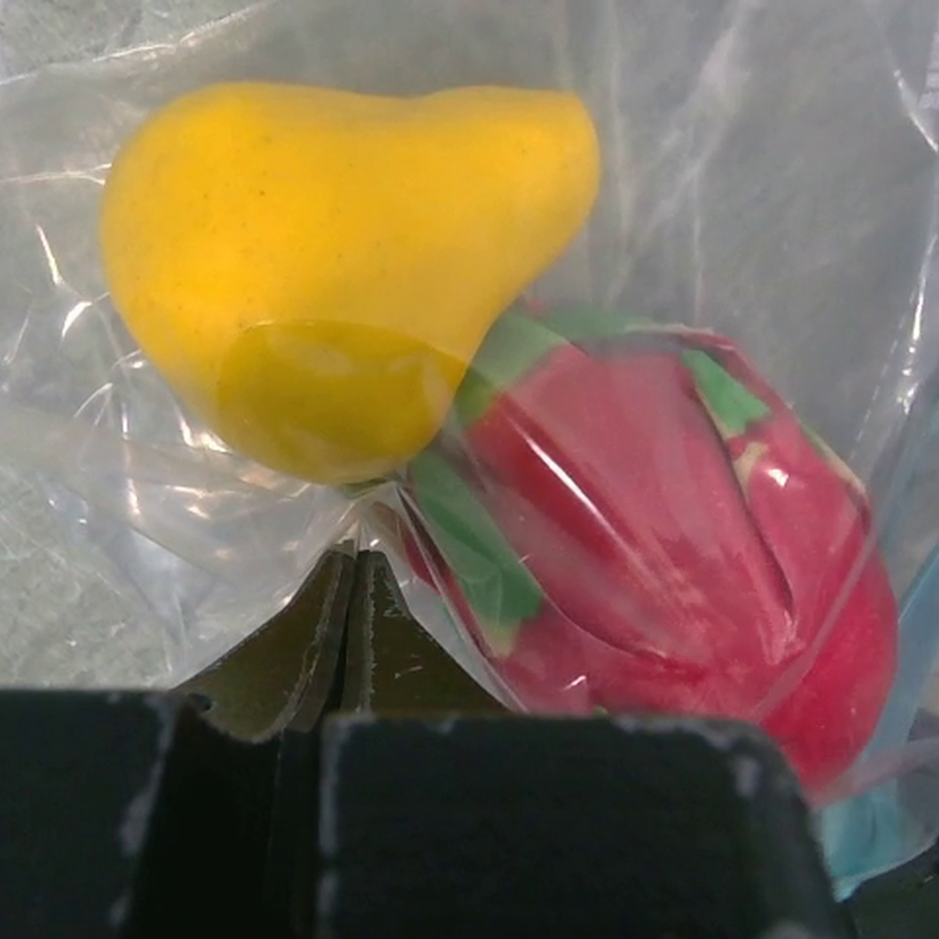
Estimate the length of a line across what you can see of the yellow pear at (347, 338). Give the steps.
Actual size ≈ 6.9 cm
Endpoints: (344, 484), (353, 95)
Size in the image = √((353 - 344)² + (484 - 95)²) = 389 px
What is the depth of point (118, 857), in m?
0.031
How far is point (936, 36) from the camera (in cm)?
18.9
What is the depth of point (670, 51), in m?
0.182
